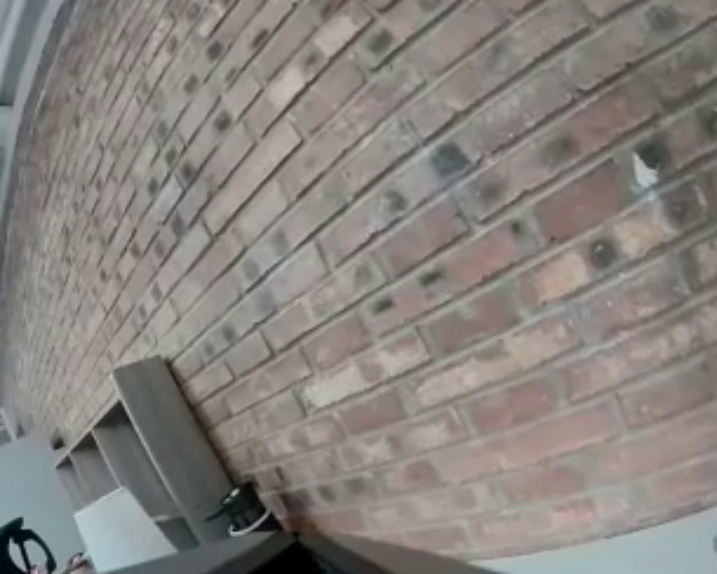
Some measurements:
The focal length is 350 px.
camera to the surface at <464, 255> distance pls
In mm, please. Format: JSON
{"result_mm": 432}
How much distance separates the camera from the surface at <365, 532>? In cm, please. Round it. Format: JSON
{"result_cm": 54}
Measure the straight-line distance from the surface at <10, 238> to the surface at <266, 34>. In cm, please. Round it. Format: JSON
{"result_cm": 167}
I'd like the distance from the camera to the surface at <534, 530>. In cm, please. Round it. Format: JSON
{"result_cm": 41}
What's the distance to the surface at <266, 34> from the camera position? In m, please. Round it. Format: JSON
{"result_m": 0.51}
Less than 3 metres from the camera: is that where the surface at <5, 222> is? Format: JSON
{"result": true}
